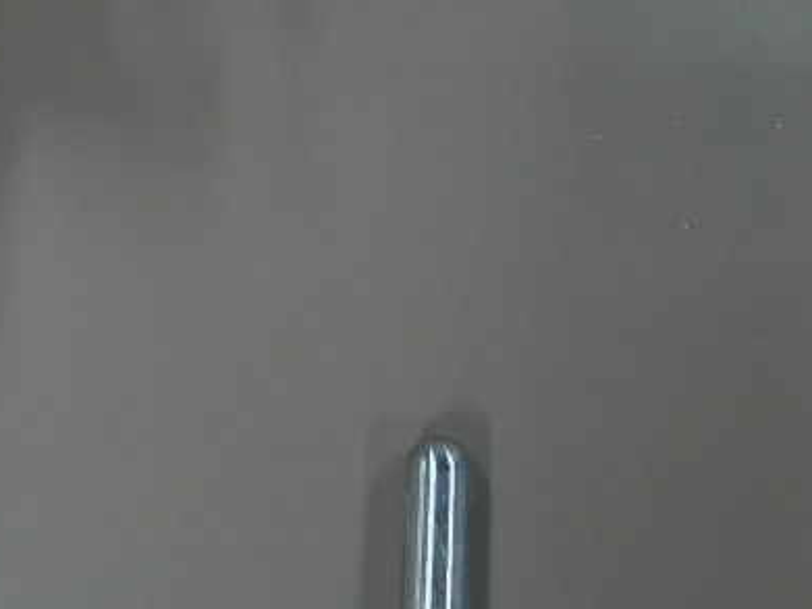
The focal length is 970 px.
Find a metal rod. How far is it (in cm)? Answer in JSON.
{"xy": [439, 466], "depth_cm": 36.8}
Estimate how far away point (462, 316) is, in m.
0.378
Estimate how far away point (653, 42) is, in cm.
39.5
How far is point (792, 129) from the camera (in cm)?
39.1
